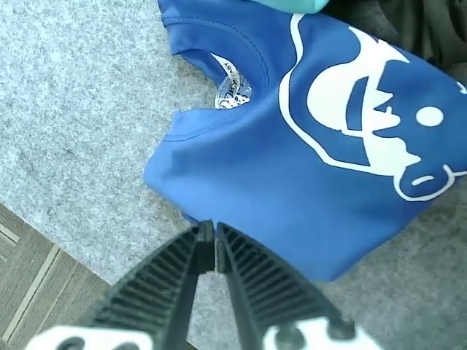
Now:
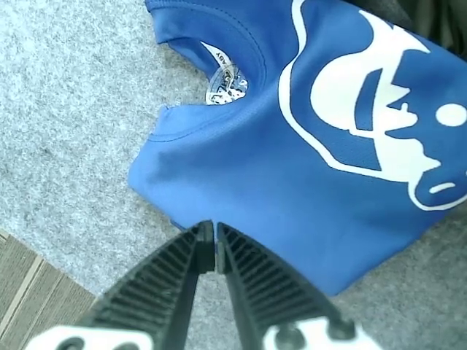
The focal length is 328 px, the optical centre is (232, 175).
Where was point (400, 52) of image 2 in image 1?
[383, 62]
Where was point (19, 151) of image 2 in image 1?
[44, 151]
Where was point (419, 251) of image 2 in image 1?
[409, 242]
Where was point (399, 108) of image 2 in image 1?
[384, 110]
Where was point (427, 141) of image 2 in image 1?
[409, 140]
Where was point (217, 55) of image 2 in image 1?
[225, 64]
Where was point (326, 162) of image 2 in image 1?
[321, 159]
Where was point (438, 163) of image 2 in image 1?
[419, 159]
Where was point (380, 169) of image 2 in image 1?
[369, 164]
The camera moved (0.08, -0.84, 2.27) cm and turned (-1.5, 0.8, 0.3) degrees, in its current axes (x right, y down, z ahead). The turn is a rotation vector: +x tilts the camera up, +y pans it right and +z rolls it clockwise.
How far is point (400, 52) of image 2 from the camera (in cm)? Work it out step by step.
Same point in image 1: (383, 62)
Lens distortion: small
Without the rotation = (383, 62) rotated by (1.5, -0.8, -0.3) degrees = (378, 52)
Parallax in x = 378 − 400 = -22 px
Pixels from centre = 378 − 232 = 146 px
Depth = (focal length × move right − pixels from centre × move ahead) ÷ parallax = (328 × 0.08 − 146 × 2.27) ÷ (-22) = (26.24 − 331.42) ÷ (-22) = -305.18 ÷ (-22) = 13.9 cm
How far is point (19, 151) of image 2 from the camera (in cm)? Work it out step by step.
Same point in image 1: (44, 151)
Lens distortion: small
Without the rotation = (44, 151) rotated by (1.5, -0.8, -0.3) degrees = (37, 143)
Parallax in x = 37 − 19 = 18 px
Pixels from centre = 37 − 232 = -195 px
Depth = (focal length × move right − pixels from centre × move ahead) ÷ parallax = (328 × 0.08 − (-195) × 2.27) ÷ 18 = (26.24 − (-442.65)) ÷ 18 = 468.89 ÷ 18 = 26.0 cm
